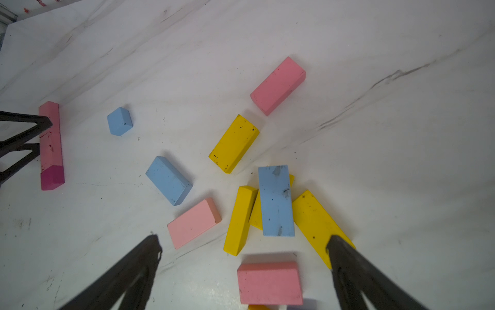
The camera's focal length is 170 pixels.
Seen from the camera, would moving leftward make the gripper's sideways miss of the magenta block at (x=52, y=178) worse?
no
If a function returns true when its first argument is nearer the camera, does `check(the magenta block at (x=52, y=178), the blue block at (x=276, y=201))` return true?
no
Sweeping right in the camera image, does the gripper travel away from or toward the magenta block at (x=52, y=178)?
away from
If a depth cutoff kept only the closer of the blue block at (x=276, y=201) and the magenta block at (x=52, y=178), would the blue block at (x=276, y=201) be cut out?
no
